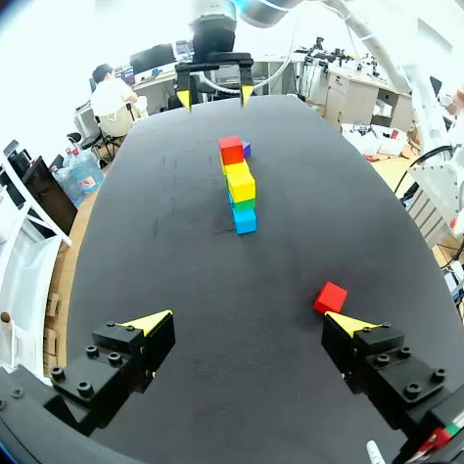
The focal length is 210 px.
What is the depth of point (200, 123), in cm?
56.9
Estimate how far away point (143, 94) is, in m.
2.068
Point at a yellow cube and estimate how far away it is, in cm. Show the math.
Pixel: (241, 183)
Edges: (238, 171), (245, 200)
Span in the image = sqrt((245 - 238)^2 + (200 - 171)^2) = 30 px
Physical span: about 4.0 cm
Depth = focal length * physical span / span in the image = 210 * 4.0 / 30 = 28.0 cm
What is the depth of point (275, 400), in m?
0.186
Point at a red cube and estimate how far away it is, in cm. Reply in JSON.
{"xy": [330, 301], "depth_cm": 22.7}
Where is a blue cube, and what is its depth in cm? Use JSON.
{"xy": [245, 219], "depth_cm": 30.1}
